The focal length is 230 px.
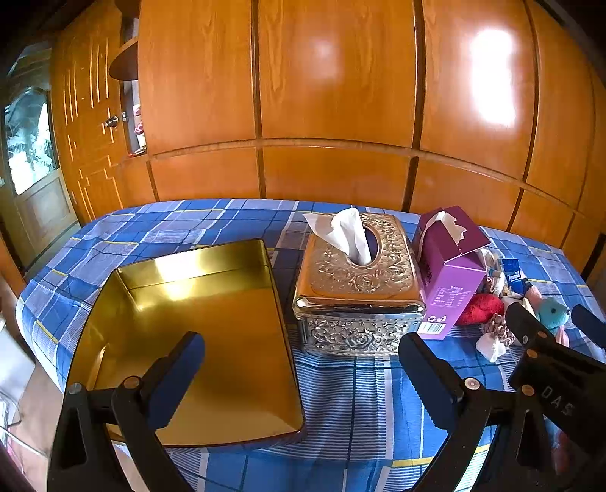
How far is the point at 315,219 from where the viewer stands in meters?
0.238

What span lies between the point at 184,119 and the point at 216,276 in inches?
18.39

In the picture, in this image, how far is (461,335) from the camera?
0.820 feet

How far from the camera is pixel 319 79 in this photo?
397 mm

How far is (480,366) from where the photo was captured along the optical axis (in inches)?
8.16

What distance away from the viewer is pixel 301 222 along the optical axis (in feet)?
1.583

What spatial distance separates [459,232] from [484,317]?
0.139m

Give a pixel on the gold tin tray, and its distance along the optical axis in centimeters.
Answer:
(227, 341), 26.6 centimeters

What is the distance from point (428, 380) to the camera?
72mm

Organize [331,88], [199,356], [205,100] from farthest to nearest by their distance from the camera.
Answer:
[205,100]
[331,88]
[199,356]

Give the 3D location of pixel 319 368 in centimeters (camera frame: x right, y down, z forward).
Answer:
(2.0, 11.2, 23.4)

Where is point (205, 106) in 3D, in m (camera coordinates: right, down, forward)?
(-0.245, -0.407, 0.460)

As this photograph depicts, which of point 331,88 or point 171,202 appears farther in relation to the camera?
point 171,202

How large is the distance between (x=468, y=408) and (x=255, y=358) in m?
0.234

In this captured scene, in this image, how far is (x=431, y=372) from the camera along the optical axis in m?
0.071

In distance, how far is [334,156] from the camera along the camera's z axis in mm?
509

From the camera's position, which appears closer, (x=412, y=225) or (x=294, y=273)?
(x=294, y=273)

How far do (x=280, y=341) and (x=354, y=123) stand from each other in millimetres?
474

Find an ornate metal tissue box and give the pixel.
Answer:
(356,288)
